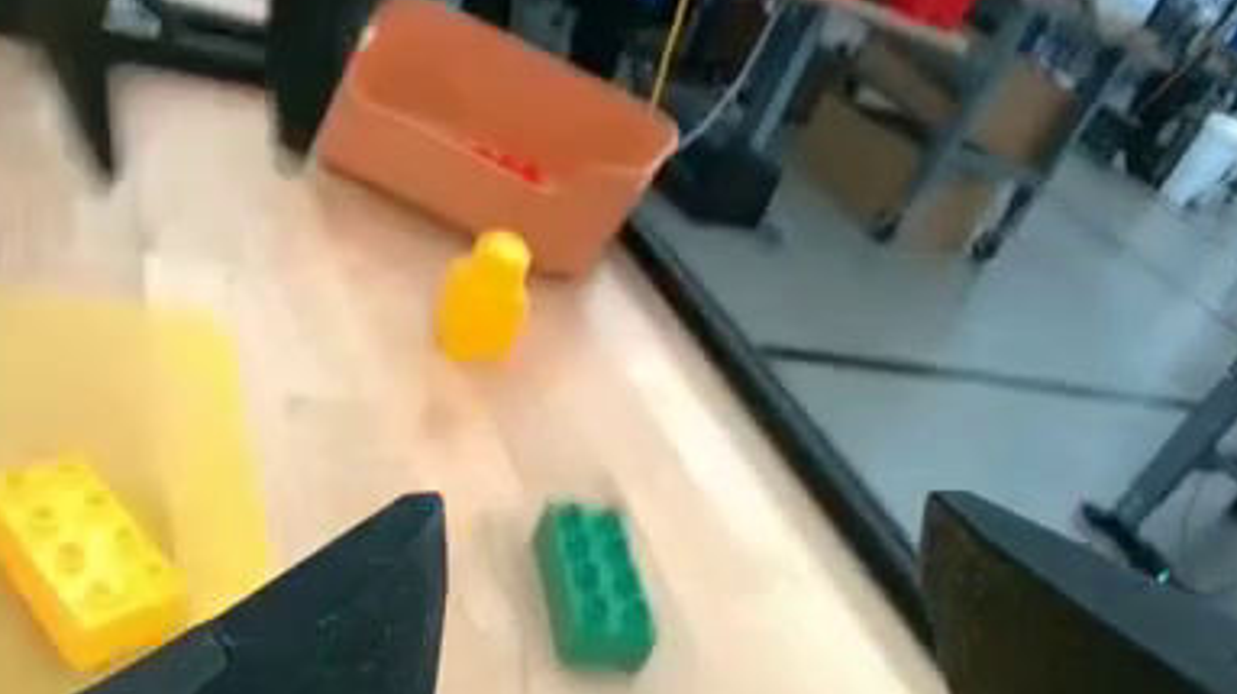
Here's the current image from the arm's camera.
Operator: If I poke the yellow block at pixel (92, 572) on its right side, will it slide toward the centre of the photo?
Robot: no
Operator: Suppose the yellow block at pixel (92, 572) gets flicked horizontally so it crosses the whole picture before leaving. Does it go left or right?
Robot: right
